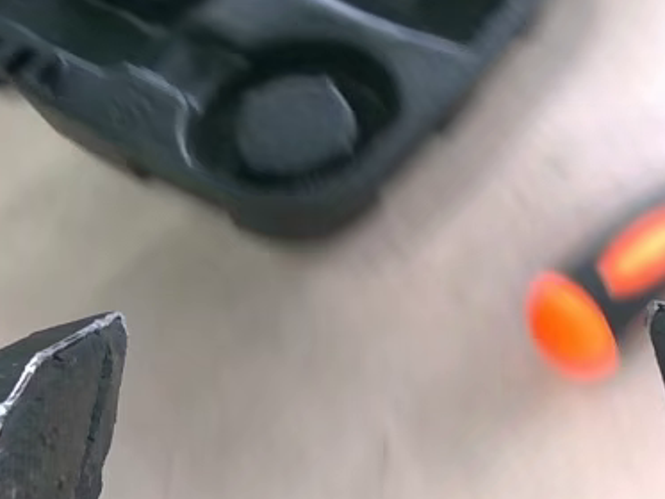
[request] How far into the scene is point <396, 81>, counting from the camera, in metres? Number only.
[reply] 0.187
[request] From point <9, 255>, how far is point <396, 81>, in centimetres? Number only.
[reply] 12.0
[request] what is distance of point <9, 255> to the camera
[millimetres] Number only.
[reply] 199
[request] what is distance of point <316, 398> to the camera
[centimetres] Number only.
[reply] 16.5
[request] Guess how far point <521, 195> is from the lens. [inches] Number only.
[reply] 6.9
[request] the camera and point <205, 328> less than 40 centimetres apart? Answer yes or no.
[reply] yes
